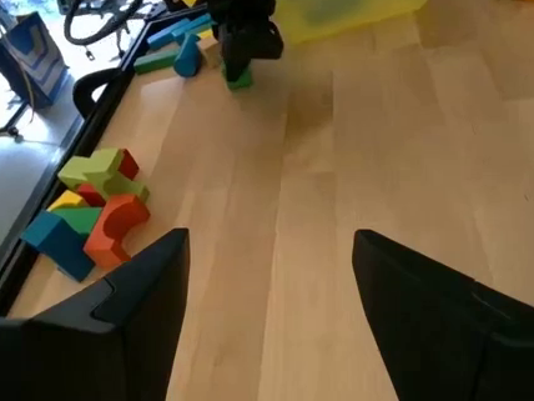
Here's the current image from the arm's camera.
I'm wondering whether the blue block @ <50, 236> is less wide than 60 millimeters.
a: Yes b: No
a
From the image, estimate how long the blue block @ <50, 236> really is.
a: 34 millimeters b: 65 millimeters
b
